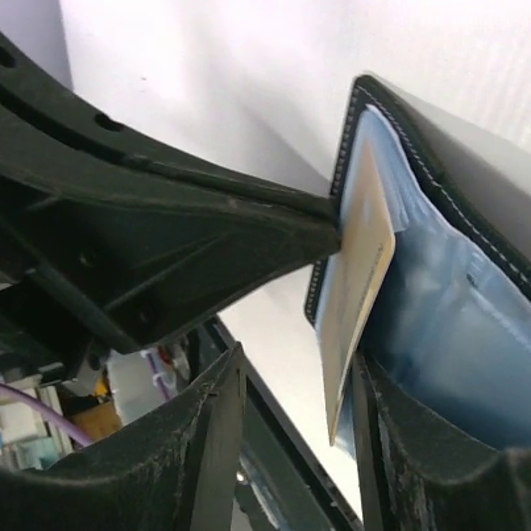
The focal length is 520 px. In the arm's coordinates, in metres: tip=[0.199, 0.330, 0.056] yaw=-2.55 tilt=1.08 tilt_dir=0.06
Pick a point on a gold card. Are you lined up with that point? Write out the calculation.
Gold card: at (357, 269)
Spot straight below the gripper: (353, 343)
Error right in the picture ≈ -0.006 m
Error up in the picture ≈ 0.022 m
Picture right, in the arm's axes = (cos(yaw), sin(yaw)) = (cos(-2.55), sin(-2.55)) = (-0.830, -0.558)
Picture up, in the arm's axes = (-sin(yaw), cos(yaw)) = (0.558, -0.830)
Move = error right · picture right + error up · picture up = -0.006 · (-0.830, -0.558) + 0.022 · (0.558, -0.830) = (0.017, -0.015) m
New position = tip + move = (0.199, 0.330) + (0.017, -0.015) = (0.216, 0.315) m
Length of the move = √(0.017² + (-0.015)²) = 0.023 m
Lined up (within 0.02 m)? 0.023 ≥ 0.02, so no
